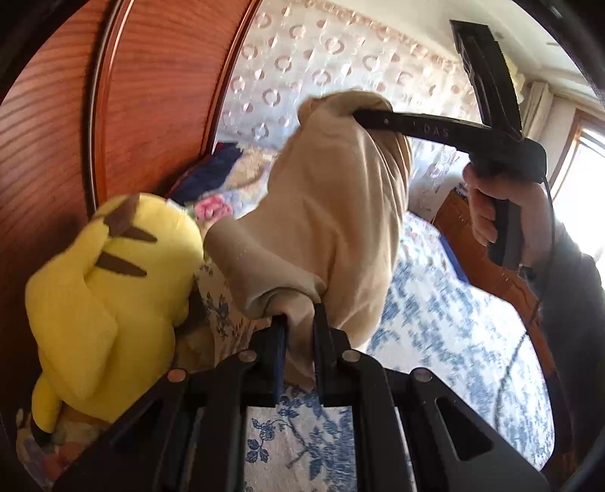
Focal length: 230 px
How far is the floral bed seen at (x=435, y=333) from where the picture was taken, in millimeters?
250

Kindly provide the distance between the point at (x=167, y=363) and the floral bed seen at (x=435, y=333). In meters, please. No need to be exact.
0.35

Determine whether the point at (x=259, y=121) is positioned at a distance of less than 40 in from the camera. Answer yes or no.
No.

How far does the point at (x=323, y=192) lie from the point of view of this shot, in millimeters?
147

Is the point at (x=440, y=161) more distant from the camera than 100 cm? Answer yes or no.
Yes.

